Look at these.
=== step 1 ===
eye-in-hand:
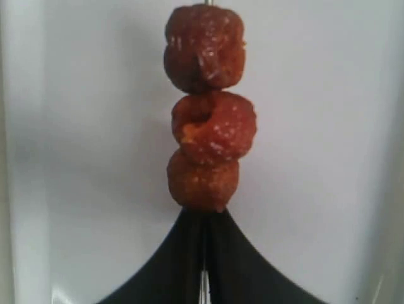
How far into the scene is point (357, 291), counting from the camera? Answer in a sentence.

The depth is 12.1 cm.

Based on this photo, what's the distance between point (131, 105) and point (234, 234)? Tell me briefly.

Around 8.0 cm, point to point.

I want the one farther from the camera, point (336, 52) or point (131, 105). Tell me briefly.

Point (131, 105), I'd say.

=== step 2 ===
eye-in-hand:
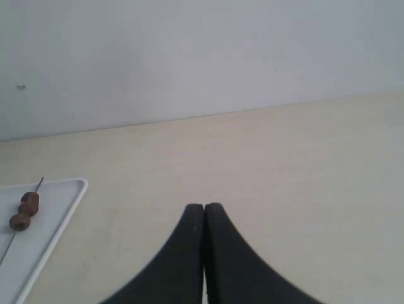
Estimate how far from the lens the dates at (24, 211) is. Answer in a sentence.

It's roughly 44.4 cm from the lens.

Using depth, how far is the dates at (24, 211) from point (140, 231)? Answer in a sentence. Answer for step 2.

The distance is about 17.8 cm.

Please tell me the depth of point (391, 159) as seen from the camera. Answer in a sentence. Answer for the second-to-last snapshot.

It's 10.9 cm away.

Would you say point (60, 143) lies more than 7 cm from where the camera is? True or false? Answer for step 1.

true

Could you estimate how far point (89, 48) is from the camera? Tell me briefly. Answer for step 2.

About 62.1 cm.

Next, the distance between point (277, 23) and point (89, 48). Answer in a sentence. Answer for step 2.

It comes to 36.7 cm.

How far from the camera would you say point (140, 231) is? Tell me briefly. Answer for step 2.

About 39.9 cm.

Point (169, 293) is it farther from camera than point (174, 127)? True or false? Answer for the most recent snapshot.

false

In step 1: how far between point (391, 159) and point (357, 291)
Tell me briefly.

Just about 5.3 cm.

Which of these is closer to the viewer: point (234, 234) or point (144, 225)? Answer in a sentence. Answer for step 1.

Point (234, 234) is the nearer one.

